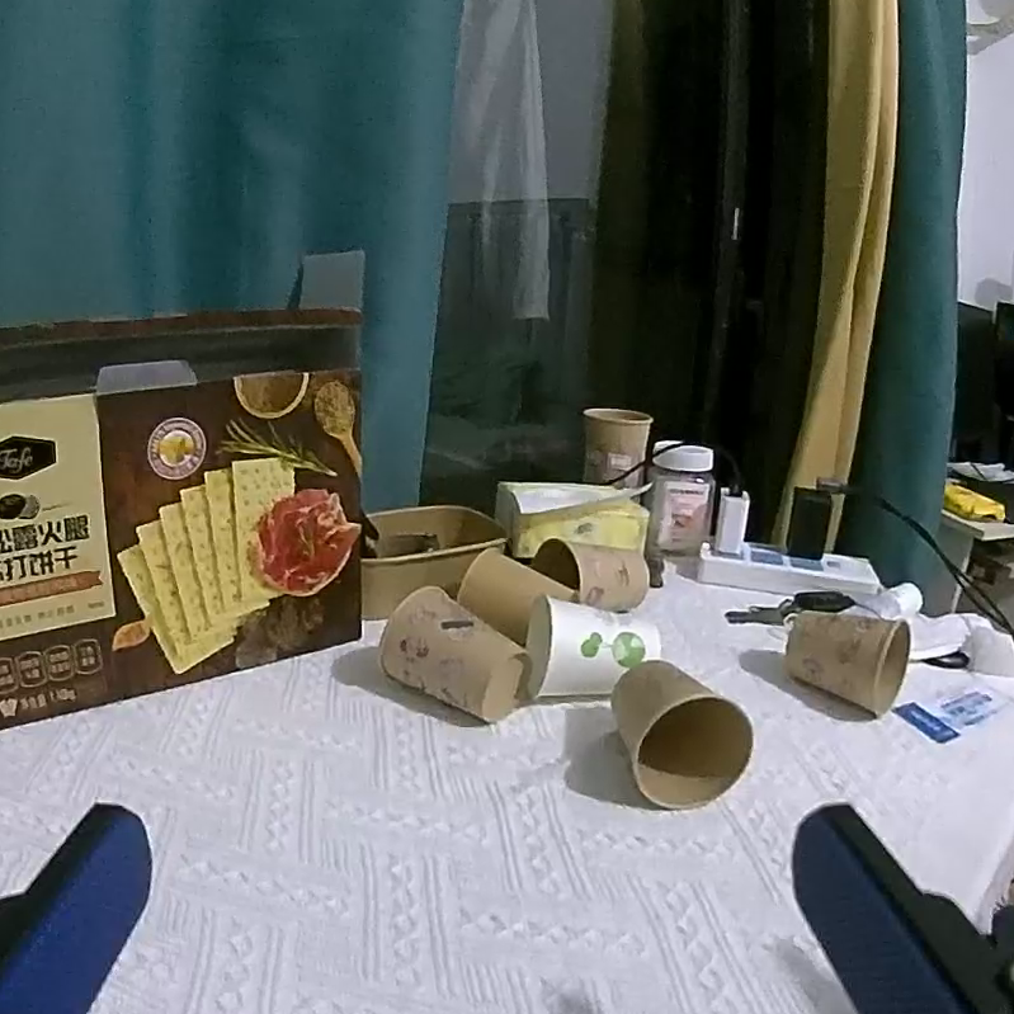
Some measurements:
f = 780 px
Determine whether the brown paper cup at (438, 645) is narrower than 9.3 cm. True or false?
True

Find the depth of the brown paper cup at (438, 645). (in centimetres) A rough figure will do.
About 51 cm

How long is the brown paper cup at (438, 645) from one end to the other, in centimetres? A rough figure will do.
About 10 cm

